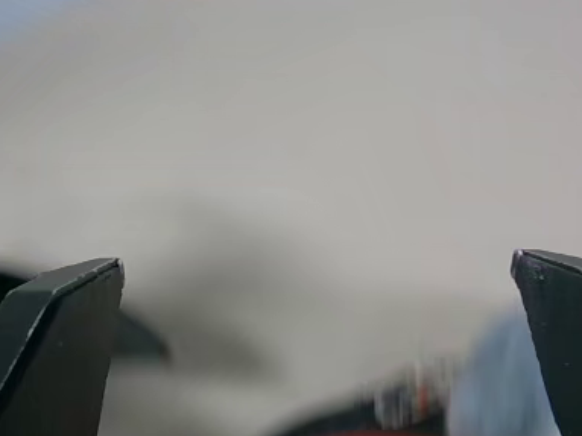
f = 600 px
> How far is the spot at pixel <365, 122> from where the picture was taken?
35.1cm
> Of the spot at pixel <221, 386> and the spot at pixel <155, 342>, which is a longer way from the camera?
the spot at pixel <221, 386>
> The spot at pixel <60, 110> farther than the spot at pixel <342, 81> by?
7.6cm
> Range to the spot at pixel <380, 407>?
20.7cm
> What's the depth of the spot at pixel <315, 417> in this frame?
21.0cm
